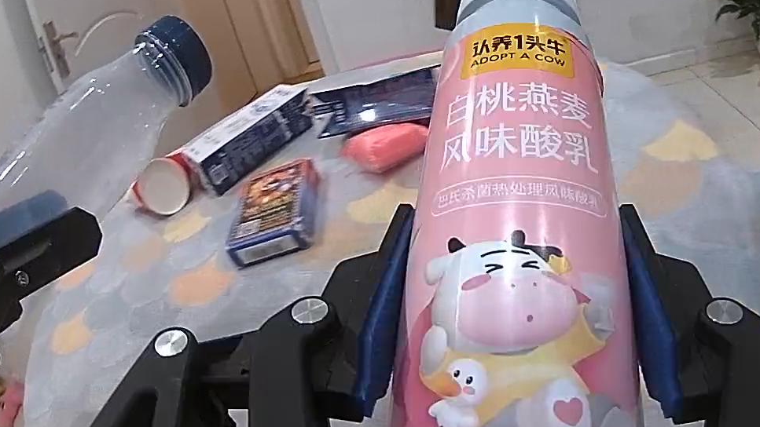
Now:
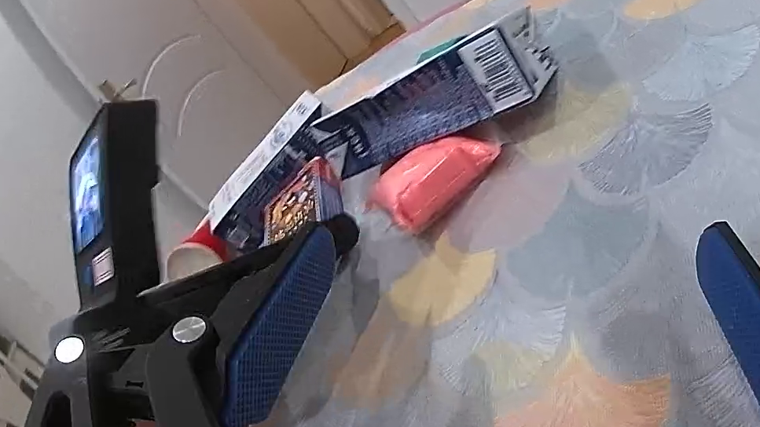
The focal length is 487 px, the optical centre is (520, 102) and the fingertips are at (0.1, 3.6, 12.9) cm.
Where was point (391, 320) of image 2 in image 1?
[348, 222]
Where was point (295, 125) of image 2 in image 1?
[278, 102]
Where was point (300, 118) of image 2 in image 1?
[283, 98]
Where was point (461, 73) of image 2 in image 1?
[430, 84]
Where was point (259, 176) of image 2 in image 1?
[248, 129]
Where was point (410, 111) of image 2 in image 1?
[386, 101]
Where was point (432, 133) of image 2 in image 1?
[397, 118]
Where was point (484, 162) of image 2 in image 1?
[429, 142]
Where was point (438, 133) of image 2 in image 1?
[400, 119]
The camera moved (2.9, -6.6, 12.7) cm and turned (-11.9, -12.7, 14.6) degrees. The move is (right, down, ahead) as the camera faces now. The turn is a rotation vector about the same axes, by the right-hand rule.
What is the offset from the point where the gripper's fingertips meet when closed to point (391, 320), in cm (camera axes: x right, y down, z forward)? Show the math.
In image 1: (348, 222)
Lens distortion: noticeable, but triangulation still works here
Without the rotation = (348, 222) rotated by (11.9, 12.7, -14.6) degrees = (485, 139)
Disparity in y = 139 - 320 = -181 px
Pixels from centre = 139 - 102 = 37 px
Depth = (focal length * move down - pixels from centre * move ahead) / disparity = (487 * (-6.6) - 37 * 12.7) / (-181) = (-3214.2 - 469.9) / (-181) = -3684.1 / (-181) = 20.4 cm
Right of the camera: about -5.9 cm
Down from the camera: about 10.1 cm
From the fingertips = (right, down, depth) - fingertips = (-5.9, 10.1, 20.4) - (0.1, 3.6, 12.9) = (-6.0, 6.5, 7.5) cm
Is that point where the fingertips would close? no
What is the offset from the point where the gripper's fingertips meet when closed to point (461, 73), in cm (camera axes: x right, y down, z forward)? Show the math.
In image 1: (430, 84)
Lens distortion: small
Without the rotation = (430, 84) rotated by (11.9, 12.7, -14.6) degrees = (523, -8)
Disparity in y = -8 - 73 = -81 px
Pixels from centre = -8 - 102 = -110 px
Depth = (focal length * move down - pixels from centre * move ahead) / disparity = (487 * (-6.6) - (-110) * 12.7) / (-81) = (-3214.2 - (-1397)) / (-81) = -1817.2 / (-81) = 22.4 cm
Right of the camera = (x - centre x) * depth / focal length = (461 - 520) * 22.4 / 487 = -2.7 cm
Down from the camera = (y - centre y) * depth / focal length = (73 - 102) * 22.4 / 487 = -1.3 cm
From the fingertips = (right, down, depth) - fingertips = (-2.7, -1.3, 22.4) - (0.1, 3.6, 12.9) = (-2.8, -4.9, 9.5) cm
Is that point where the fingertips would close? no
